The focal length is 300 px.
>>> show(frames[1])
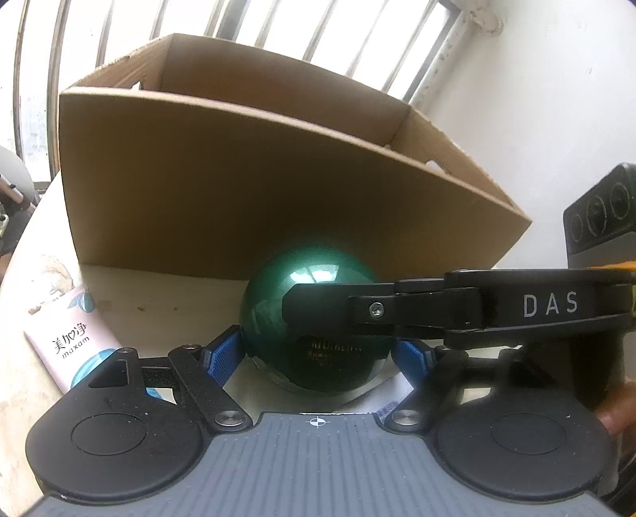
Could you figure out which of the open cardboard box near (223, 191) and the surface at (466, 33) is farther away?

The surface at (466, 33)

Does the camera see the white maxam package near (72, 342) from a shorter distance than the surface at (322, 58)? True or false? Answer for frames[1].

True

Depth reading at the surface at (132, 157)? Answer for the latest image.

120 mm

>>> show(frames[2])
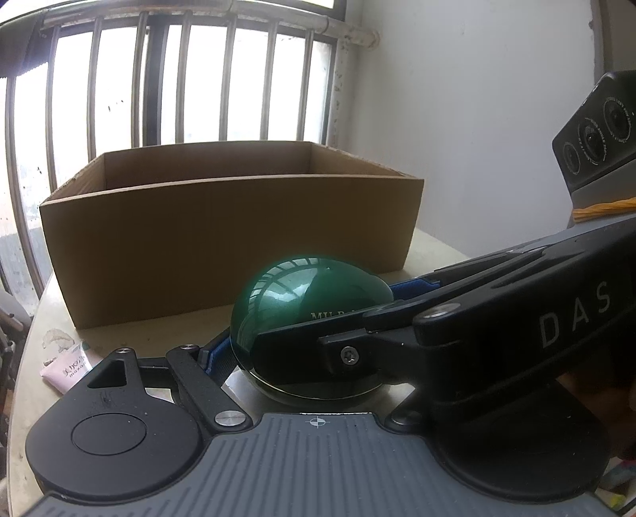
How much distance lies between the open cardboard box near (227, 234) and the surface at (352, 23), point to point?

911 mm

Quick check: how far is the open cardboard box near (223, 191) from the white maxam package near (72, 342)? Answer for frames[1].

118 mm

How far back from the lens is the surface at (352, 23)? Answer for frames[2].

717 mm

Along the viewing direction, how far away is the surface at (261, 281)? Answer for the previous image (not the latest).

135 mm

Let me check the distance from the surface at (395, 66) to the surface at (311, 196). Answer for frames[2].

727 mm

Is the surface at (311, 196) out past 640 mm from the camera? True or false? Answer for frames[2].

False

